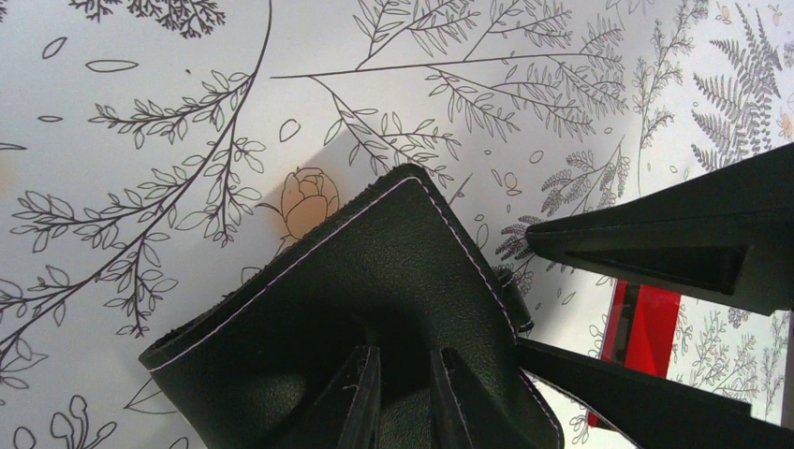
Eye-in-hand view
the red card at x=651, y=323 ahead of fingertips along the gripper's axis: 7.9 cm
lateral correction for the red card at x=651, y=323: Right
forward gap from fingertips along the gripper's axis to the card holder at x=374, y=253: 1.0 cm
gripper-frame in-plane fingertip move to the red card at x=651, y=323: 11.4 cm right and 4.9 cm down
